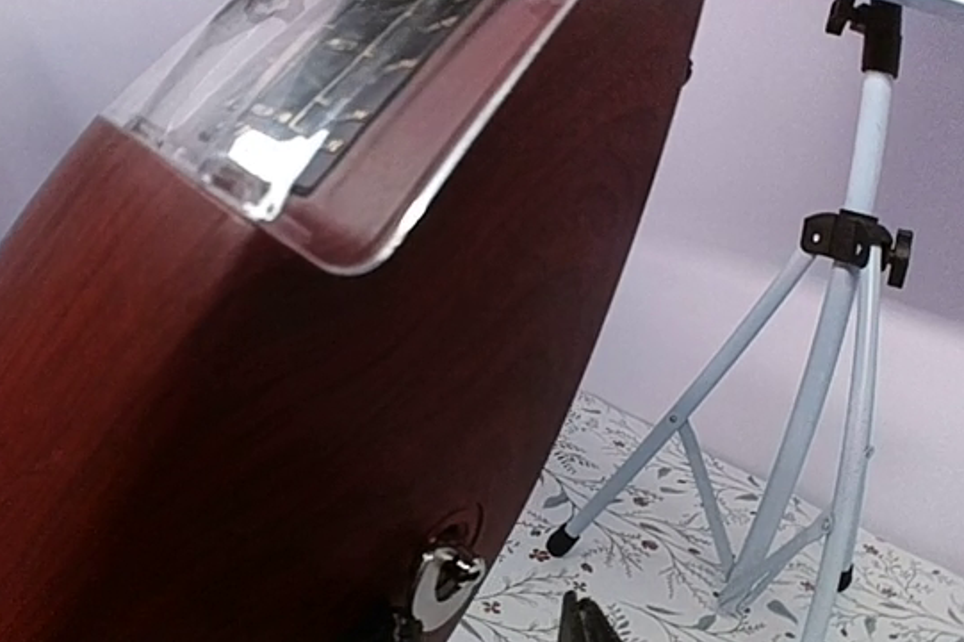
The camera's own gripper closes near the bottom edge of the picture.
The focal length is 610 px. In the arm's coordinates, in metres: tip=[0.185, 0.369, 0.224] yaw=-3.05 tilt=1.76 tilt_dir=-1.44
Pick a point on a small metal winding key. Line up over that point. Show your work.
Small metal winding key: at (448, 566)
Going straight down, the gripper lands: below the image
Gap right in the image: about -0.008 m
Gap up in the image: about 0.002 m
Image right, in the arm's axes = (cos(yaw), sin(yaw)) = (cos(-3.05), sin(-3.05)) = (-0.996, -0.091)
Image up, in the arm's axes = (-sin(yaw), cos(yaw)) = (0.091, -0.996)
Move = gap right * image right + gap up * image up = -0.008 * (-0.996, -0.091) + 0.002 * (0.091, -0.996) = (0.008, -0.001) m
Goal = tip + move = (0.185, 0.369) + (0.008, -0.001) = (0.193, 0.368) m
Distance to move = sqrt(0.008^2 + (-0.001)^2) = 0.008 m
Lined up to begin with (within 0.02 m)? 0.008 < 0.02, so yes
